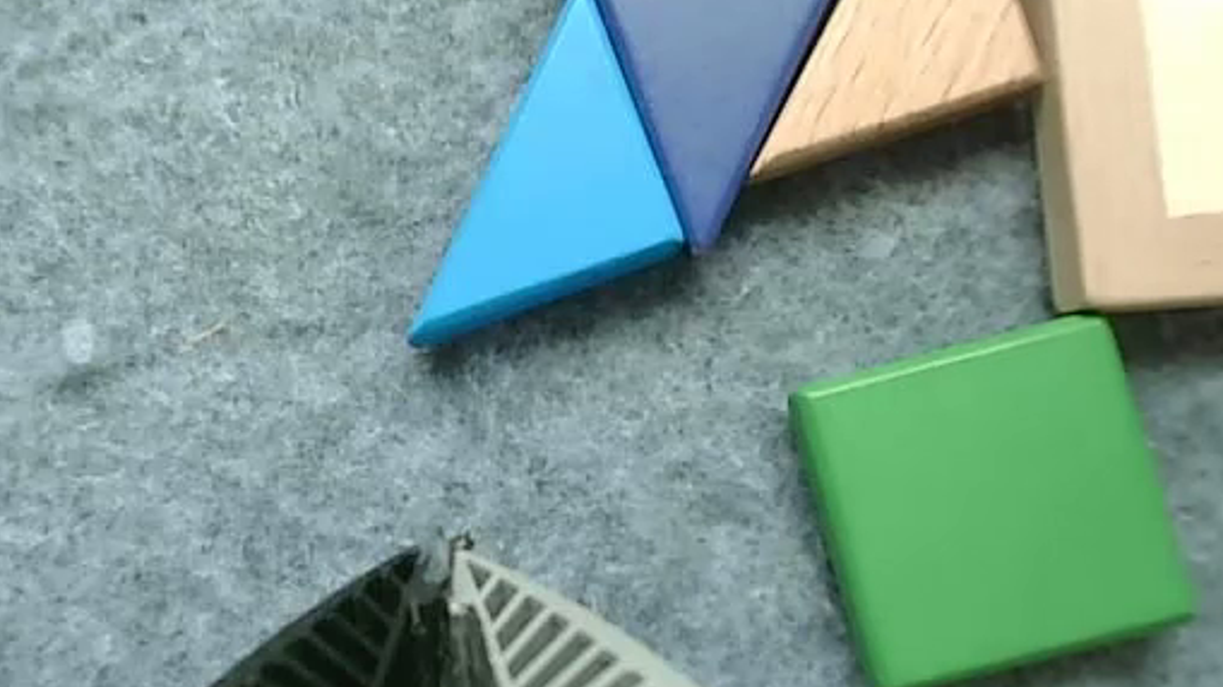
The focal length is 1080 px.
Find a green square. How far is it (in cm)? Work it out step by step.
Location: (991, 496)
Endpoints: (828, 550), (1155, 461)
Size in the image = sqrt((1155 - 828)**2 + (550 - 461)**2) = 339 px
Actual size ~ 3.6 cm
Depth = focal length * actual size / size in the image = 1080 * 3.6 / 339 = 11.5 cm
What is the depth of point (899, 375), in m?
0.120
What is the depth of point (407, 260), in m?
0.136
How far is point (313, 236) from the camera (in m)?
0.138
